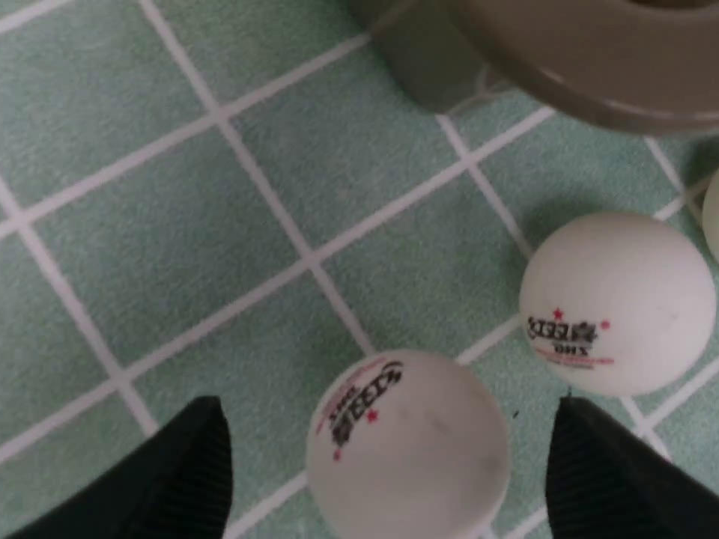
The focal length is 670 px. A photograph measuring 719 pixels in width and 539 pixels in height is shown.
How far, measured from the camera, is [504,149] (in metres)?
0.17

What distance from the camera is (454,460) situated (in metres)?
0.12

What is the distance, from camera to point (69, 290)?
14.6cm

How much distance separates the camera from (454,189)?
16.9 centimetres

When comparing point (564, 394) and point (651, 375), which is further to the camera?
point (564, 394)

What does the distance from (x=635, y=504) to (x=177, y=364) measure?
0.10 m

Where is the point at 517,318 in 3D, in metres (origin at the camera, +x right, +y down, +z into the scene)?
(0.039, 0.012, 0.165)

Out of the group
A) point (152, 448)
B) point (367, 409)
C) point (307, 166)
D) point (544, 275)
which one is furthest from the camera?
point (307, 166)

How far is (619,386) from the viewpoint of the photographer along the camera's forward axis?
139mm

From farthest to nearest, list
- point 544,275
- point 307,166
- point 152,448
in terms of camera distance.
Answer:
point 307,166
point 544,275
point 152,448

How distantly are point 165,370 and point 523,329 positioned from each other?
0.261ft

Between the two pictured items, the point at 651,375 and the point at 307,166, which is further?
the point at 307,166

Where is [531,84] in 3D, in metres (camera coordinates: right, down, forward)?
(0.020, -0.022, 0.079)

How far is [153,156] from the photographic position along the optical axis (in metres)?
0.15

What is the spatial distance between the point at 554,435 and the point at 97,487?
72 mm

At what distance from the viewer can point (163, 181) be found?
154 millimetres

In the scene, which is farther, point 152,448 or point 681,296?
point 681,296

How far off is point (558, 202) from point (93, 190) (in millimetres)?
112

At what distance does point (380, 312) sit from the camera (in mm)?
159

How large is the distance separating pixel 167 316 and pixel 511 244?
3.32 inches

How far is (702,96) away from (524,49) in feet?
0.08

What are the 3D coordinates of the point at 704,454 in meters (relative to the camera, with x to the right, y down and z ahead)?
(0.087, 0.047, 0.169)

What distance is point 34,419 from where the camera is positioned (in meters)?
0.14
